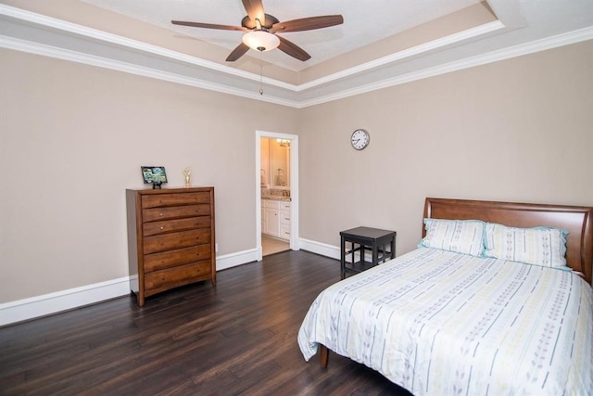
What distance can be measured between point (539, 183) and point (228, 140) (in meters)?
3.88

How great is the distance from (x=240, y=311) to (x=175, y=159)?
2.14 meters

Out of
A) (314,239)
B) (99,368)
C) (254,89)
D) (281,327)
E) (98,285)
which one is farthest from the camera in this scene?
(314,239)

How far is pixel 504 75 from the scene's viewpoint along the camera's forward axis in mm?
3043

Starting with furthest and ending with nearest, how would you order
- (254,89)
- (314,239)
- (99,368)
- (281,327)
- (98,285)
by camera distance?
(314,239) > (254,89) > (98,285) > (281,327) > (99,368)

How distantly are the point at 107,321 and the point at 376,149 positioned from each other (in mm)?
3890

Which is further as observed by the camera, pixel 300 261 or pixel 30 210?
pixel 300 261

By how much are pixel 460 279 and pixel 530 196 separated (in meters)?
1.43

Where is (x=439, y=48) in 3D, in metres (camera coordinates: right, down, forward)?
(1.50, -1.56, 2.98)

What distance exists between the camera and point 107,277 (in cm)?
337

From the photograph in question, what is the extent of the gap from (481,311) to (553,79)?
8.18 feet

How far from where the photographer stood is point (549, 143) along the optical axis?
2809 mm

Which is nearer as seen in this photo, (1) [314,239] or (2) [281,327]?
(2) [281,327]

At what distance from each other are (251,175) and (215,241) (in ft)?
4.14

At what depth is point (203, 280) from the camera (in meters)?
3.78

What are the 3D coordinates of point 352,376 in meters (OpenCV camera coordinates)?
(0.41, 1.30, 2.08)

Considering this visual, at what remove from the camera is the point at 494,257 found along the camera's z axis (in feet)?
9.19

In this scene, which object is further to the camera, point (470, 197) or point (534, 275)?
point (470, 197)

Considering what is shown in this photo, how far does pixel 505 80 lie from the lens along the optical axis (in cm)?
304

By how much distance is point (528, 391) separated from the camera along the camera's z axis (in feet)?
4.13

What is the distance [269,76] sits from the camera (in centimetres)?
418

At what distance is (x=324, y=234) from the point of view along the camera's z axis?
16.6 feet

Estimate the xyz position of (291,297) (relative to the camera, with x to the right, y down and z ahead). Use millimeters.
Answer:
(-61, 1190, 3426)
